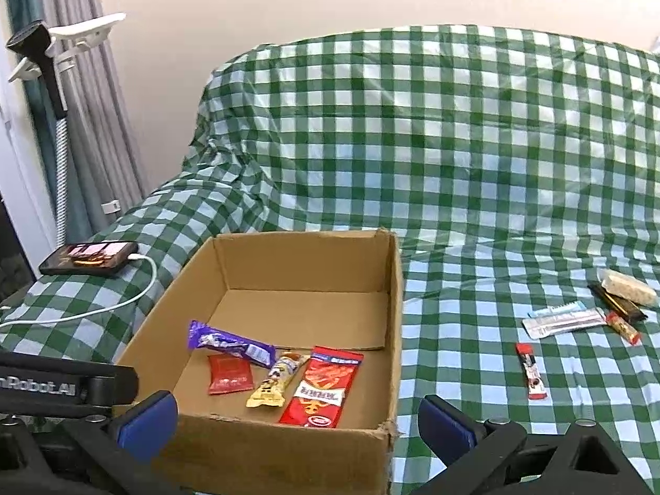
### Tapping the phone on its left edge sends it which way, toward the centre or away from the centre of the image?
toward the centre

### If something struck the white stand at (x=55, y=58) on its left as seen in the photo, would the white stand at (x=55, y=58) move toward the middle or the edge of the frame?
the middle

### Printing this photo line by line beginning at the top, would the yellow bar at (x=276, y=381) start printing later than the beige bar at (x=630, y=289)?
yes

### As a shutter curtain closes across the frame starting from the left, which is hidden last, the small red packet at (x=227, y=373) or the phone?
the small red packet

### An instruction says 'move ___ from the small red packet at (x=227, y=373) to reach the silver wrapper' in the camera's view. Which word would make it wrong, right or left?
left

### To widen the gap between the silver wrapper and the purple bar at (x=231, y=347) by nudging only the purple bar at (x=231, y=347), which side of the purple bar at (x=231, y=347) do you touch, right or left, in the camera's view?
right

